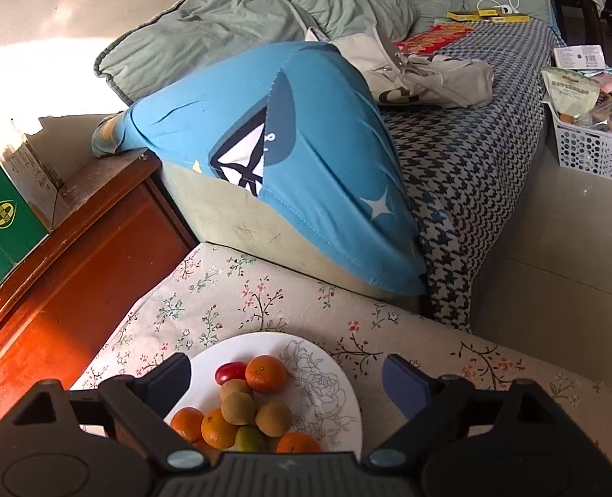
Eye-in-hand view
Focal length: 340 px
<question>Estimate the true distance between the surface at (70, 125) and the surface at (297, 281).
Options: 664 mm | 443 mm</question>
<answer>664 mm</answer>
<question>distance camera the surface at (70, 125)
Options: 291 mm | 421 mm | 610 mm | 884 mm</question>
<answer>610 mm</answer>
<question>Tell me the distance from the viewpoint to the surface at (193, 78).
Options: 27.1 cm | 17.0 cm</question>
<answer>27.1 cm</answer>
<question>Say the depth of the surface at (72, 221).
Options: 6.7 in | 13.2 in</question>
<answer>13.2 in</answer>
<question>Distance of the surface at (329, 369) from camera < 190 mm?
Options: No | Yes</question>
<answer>No</answer>
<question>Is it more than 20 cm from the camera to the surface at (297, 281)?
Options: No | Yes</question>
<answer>Yes</answer>
